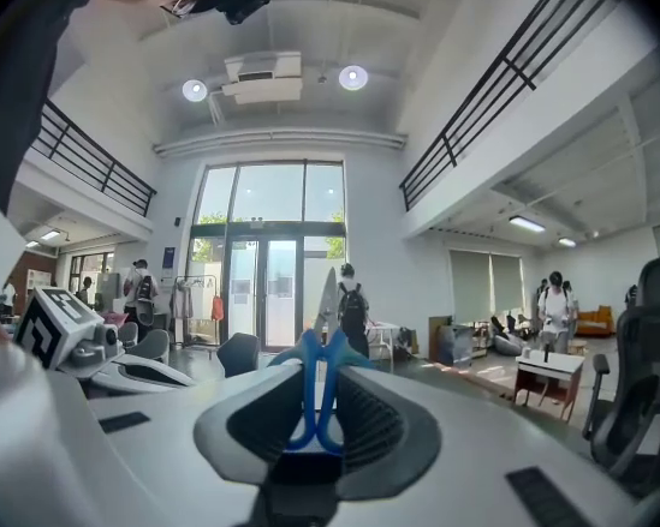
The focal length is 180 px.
Q1. Could you estimate how far the point at column 408, row 316 is from the camera?
A1. roughly 360 cm

Q2. In terms of distance to the camera, which is greater: the point at column 210, row 359 or the point at column 310, row 234?
A2. the point at column 310, row 234

Q3. Give the depth of the point at column 184, row 274 relative to the camera.
A3. roughly 334 cm

Q4. depth from camera for the point at column 354, row 161
A4. roughly 417 cm

Q5. How much farther away does the point at column 182, row 143 sit than the point at column 373, row 335?
A5. roughly 45 cm

